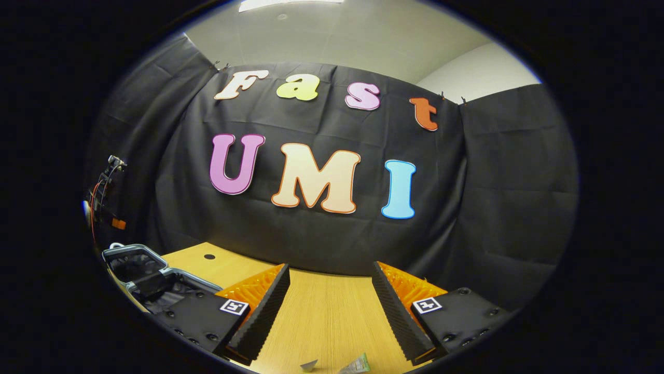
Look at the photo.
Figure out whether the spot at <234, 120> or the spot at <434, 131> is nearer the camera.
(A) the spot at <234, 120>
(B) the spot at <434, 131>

(A)

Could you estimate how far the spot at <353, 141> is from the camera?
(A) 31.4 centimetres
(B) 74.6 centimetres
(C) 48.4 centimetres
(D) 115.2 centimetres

(B)

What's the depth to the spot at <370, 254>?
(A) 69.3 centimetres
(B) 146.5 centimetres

(A)

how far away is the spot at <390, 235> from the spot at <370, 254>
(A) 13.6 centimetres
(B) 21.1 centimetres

(A)

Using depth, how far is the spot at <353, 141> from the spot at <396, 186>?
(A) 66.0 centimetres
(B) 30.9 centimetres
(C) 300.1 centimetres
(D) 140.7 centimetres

(B)

